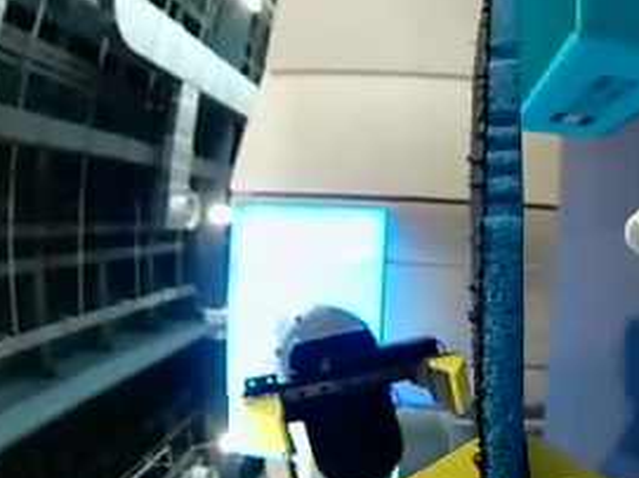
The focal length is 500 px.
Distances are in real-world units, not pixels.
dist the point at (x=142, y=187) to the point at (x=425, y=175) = 4.79 m
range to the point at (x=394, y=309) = 2.01 m
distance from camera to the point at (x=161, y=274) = 6.48 m
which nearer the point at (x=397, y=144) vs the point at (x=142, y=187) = the point at (x=397, y=144)
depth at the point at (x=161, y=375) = 6.18 m
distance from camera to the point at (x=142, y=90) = 5.68 m
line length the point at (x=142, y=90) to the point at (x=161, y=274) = 2.32 m
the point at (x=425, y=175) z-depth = 2.02 m
